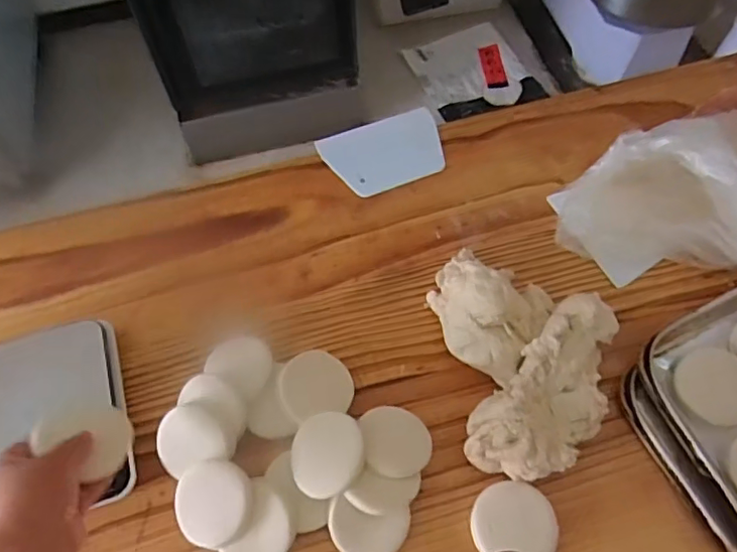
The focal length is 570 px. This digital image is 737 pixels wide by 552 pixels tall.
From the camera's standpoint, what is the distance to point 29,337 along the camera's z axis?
53.2 cm

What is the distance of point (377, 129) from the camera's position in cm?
67.3

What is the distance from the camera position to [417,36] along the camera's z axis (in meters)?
1.493

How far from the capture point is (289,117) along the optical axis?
1.405m

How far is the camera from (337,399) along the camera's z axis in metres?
0.526

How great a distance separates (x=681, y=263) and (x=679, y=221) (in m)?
0.045

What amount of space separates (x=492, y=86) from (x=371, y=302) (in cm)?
105.5

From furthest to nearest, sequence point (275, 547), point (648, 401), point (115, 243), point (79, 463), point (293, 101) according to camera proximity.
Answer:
point (293, 101) > point (115, 243) > point (648, 401) > point (275, 547) > point (79, 463)

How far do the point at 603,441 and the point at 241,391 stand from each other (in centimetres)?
33.3

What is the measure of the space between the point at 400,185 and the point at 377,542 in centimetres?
37.4

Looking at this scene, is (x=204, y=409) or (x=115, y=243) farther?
(x=115, y=243)

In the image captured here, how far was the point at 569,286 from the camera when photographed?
59.5 cm

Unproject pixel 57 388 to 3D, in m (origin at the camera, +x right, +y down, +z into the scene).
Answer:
(-0.276, 0.100, 0.503)

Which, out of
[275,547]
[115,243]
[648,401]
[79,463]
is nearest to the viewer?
[79,463]

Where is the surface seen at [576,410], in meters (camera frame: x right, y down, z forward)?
(0.180, 0.117, 0.497)

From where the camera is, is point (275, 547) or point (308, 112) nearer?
point (275, 547)

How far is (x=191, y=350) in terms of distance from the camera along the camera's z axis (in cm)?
56.8

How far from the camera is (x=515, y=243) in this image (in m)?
0.624

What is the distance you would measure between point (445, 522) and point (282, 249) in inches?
12.47

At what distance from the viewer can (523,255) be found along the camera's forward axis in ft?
2.024

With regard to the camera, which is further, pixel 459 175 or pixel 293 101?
pixel 293 101

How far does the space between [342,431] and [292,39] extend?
0.997 m

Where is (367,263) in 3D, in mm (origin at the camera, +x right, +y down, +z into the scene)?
(-1, -14, 612)
